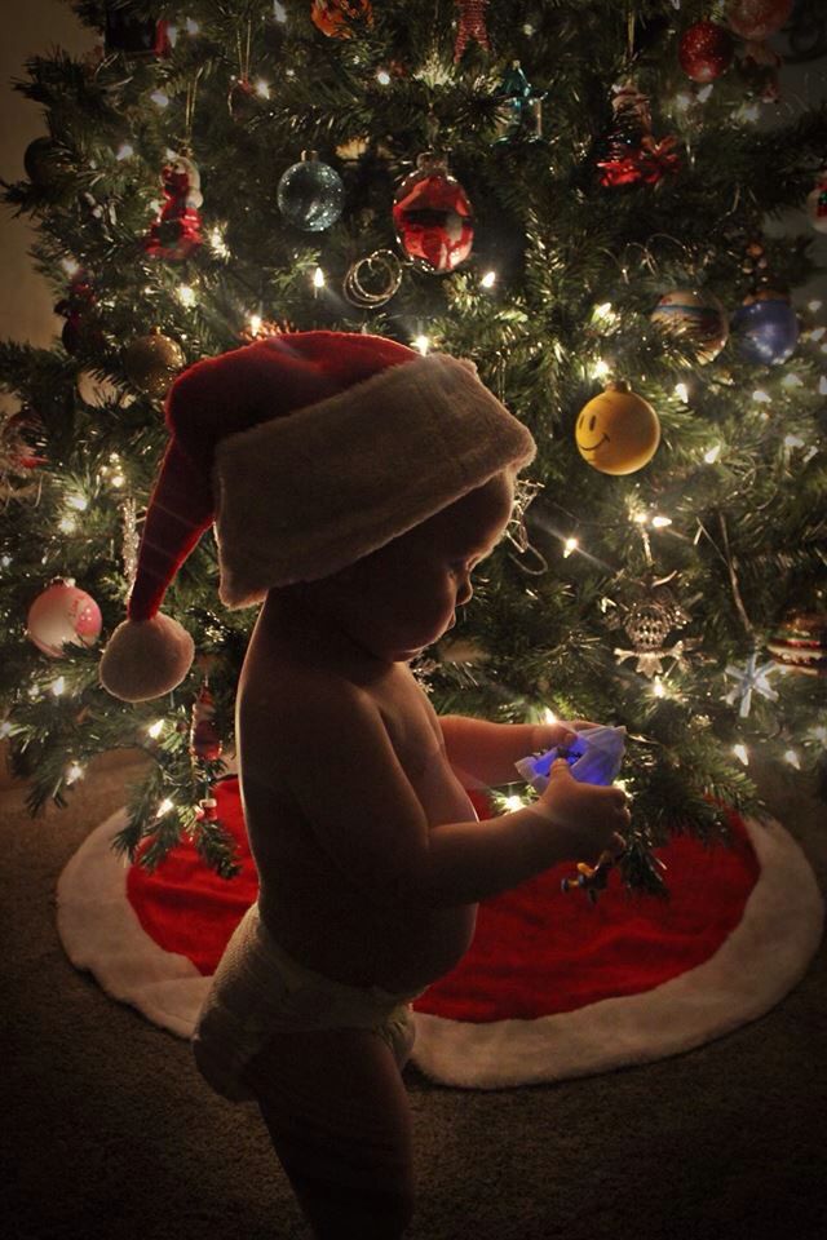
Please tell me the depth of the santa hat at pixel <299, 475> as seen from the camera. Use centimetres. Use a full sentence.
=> Along the camera's viewing axis, the santa hat at pixel <299, 475> is 53.2cm out.
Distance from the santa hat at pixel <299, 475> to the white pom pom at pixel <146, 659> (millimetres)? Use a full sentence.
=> Going straight from the white pom pom at pixel <146, 659> to the santa hat at pixel <299, 475> covers 174mm.
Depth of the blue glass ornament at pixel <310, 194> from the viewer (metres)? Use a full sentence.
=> From where the picture was taken, the blue glass ornament at pixel <310, 194> is about 0.887m away.
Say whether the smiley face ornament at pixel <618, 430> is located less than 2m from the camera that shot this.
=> Yep
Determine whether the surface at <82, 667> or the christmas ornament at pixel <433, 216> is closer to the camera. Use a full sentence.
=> Measured from the camera, the closer of the surface at <82, 667> and the christmas ornament at pixel <433, 216> is the christmas ornament at pixel <433, 216>.
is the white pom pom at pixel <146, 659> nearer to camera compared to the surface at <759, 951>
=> Yep
